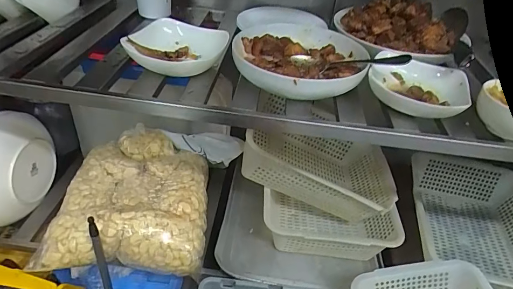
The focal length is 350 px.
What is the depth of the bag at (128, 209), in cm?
82.0
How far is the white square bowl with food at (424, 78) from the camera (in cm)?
56.7
